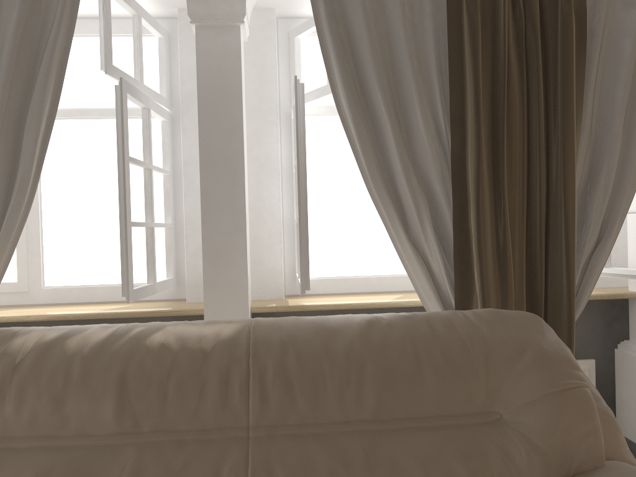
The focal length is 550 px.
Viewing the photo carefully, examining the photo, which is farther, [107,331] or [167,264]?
[167,264]

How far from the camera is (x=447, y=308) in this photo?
7.33 ft

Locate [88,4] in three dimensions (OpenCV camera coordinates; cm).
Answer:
(-113, -116, 271)

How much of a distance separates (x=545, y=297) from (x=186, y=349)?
1446 millimetres

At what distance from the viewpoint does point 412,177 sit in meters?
2.15

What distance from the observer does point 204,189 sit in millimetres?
2461

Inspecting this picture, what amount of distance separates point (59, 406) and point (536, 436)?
45.7 inches

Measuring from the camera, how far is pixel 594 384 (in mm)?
2861

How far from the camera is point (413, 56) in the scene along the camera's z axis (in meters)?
2.14

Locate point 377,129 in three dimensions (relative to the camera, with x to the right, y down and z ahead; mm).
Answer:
(237, -435, 2199)

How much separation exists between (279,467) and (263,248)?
164cm

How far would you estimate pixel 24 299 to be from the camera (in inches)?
113

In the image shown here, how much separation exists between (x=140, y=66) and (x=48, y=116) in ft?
2.03

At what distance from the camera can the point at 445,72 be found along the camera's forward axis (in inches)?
85.0

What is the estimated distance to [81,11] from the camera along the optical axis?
280 cm

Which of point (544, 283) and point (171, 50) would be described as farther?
point (171, 50)

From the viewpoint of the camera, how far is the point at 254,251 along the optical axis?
284cm

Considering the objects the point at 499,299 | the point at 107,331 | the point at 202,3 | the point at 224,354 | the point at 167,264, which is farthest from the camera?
the point at 167,264

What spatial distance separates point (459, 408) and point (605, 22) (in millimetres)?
1726

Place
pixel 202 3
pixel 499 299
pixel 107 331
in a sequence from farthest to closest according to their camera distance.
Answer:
pixel 202 3, pixel 499 299, pixel 107 331

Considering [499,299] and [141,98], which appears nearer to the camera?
[499,299]

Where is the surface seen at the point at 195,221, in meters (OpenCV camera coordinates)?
(-0.62, -0.09, 2.82)

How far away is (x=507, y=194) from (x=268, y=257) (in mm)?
1251
